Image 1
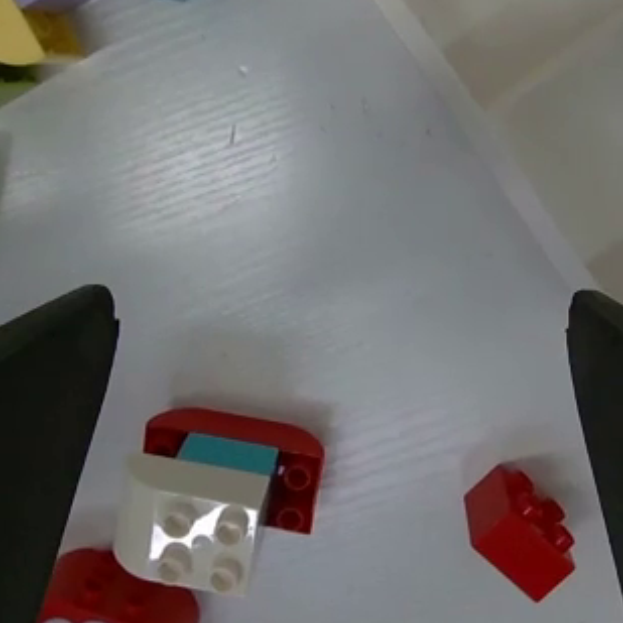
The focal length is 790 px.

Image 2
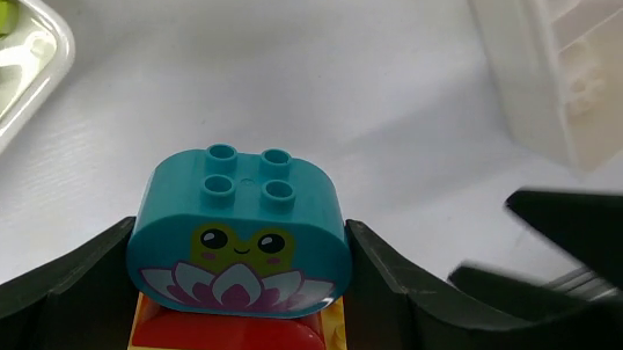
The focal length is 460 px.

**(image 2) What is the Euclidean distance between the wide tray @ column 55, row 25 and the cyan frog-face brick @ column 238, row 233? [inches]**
approximately 4.5 inches

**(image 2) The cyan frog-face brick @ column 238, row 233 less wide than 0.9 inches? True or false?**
false

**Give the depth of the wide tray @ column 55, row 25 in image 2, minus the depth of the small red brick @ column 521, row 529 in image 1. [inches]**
-3.7 inches

